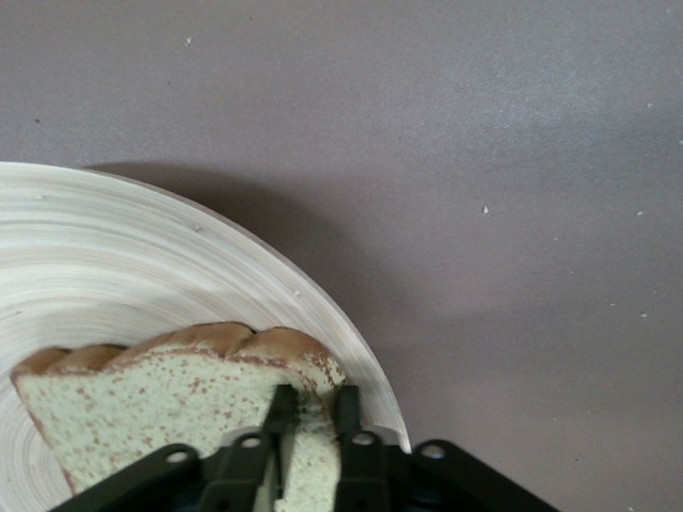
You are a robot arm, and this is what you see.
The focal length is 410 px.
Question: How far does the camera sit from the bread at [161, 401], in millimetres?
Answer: The depth of the bread at [161, 401] is 171 millimetres.

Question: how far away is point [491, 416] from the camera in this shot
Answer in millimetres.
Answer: Point [491, 416] lies at roughly 210 millimetres from the camera.

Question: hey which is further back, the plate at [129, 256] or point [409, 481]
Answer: Of the pair the plate at [129, 256] and point [409, 481], the one farther out is the plate at [129, 256].

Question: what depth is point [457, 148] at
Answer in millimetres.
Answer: The range from the camera to point [457, 148] is 182 millimetres.

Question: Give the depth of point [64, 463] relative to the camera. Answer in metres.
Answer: Point [64, 463] appears at a camera distance of 0.186 metres.

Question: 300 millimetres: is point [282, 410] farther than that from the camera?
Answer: no

